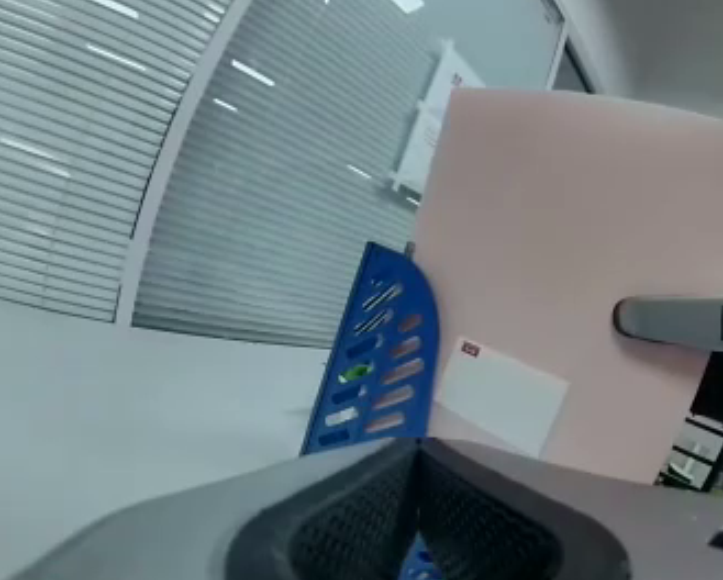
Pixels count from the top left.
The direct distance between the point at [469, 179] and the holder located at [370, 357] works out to 7 inches.
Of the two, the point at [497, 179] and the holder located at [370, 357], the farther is the holder located at [370, 357].
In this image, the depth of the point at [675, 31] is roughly 54 inches.
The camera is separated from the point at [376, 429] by 11 inches.
